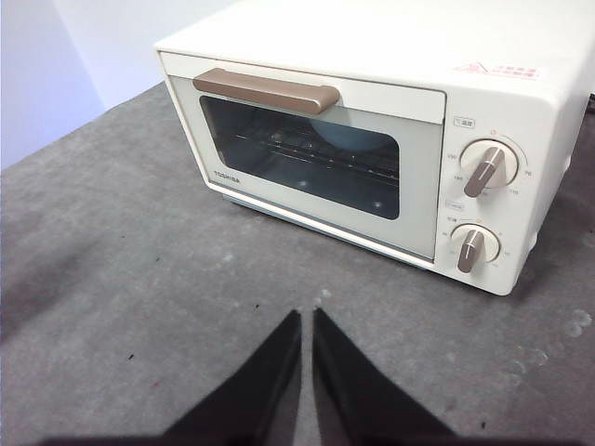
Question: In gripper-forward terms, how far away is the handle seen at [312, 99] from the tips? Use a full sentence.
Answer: Counting only the direction the gripper points, the handle seen at [312, 99] is ahead of the jaw tips by 208 mm.

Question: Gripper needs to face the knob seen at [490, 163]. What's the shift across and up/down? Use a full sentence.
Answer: In the wrist camera view, aligning the jaws with the knob seen at [490, 163] takes a move of 113 mm to the right and 12 mm up.

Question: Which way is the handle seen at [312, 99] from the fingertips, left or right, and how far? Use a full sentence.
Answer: The lateral move that lines the hand up with the handle seen at [312, 99] is 5 mm to the right.

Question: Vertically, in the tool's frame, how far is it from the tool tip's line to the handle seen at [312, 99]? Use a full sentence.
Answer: The vertical component of the handle seen at [312, 99]'s offset from the gripper axis, in the wrist image, is 45 mm up.

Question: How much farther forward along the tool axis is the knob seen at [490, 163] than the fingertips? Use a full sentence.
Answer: Projected onto the approach axis, the distance from the fingertips to the knob seen at [490, 163] comes to 149 mm.

